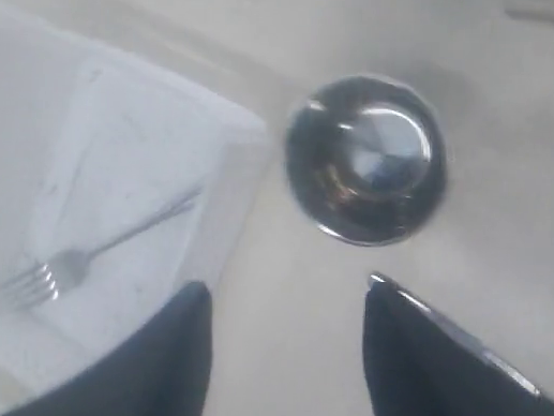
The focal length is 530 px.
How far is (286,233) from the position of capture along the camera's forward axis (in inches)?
12.66

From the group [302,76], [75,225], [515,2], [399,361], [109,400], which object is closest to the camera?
[109,400]

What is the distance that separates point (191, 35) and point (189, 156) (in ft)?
0.246

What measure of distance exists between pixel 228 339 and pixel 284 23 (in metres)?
0.198

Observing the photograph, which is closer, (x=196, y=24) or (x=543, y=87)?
(x=543, y=87)

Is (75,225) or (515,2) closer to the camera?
(515,2)

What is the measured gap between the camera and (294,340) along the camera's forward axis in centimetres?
32.6

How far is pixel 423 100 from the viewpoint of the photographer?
0.274 meters

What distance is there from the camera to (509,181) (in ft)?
0.870

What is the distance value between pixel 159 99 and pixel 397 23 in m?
0.159

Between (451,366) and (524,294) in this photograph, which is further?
(524,294)

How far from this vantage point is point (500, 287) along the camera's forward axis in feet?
0.901

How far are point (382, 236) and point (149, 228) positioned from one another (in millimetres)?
158

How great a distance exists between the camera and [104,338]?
367mm

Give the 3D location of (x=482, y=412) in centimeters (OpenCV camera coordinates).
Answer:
(2.6, 2.5, 6.7)

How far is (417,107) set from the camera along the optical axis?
272 mm

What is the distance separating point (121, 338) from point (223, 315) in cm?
7.5

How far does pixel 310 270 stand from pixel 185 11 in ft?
0.585

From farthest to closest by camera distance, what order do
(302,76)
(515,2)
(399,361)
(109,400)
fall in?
(302,76), (515,2), (399,361), (109,400)

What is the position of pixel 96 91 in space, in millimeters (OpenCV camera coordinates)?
(-121, -79, 359)

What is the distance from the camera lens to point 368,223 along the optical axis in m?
0.280

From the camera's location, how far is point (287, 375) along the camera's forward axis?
1.082ft

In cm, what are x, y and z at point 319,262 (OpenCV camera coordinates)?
(2.6, 3.2, 31.6)
